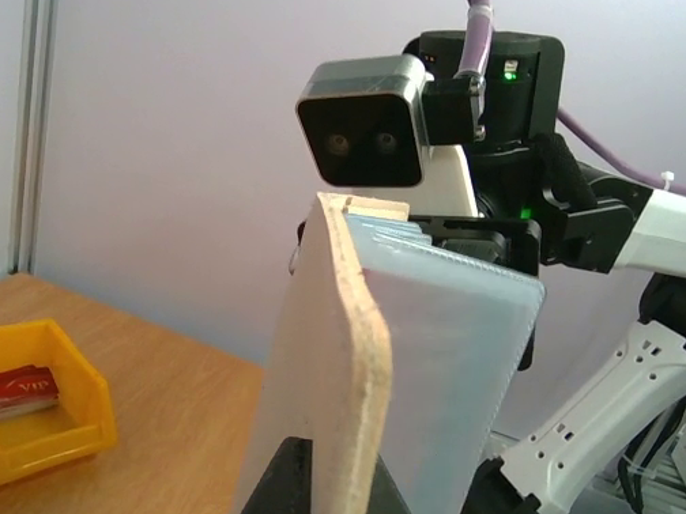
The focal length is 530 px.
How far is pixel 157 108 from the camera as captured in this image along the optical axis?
2.511ft

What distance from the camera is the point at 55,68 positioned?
2.542 ft

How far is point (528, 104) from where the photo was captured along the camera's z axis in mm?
261

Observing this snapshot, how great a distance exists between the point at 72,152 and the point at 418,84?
77.2cm

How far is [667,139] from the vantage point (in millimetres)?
658

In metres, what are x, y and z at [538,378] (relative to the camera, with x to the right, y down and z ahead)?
(0.285, 0.178, 0.781)

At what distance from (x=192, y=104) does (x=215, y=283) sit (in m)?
0.267

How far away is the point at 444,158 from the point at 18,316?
73.6cm

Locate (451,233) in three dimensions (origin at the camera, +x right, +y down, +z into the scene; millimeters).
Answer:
(41, -9, 206)

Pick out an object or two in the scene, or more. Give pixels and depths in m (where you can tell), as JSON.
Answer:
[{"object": "red card", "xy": [18, 385], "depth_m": 0.581}, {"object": "card holder", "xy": [434, 363]}, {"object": "yellow bin", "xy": [42, 452], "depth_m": 0.493}]

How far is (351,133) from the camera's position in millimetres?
195

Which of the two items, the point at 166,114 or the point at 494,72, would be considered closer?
the point at 494,72

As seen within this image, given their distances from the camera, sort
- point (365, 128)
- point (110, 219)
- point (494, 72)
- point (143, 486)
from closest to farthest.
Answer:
point (365, 128)
point (494, 72)
point (143, 486)
point (110, 219)

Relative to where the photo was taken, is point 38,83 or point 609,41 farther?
point 38,83

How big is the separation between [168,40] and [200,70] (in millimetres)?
60

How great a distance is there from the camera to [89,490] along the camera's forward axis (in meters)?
0.512

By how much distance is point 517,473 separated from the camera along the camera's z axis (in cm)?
47.6

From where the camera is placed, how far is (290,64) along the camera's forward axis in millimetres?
715
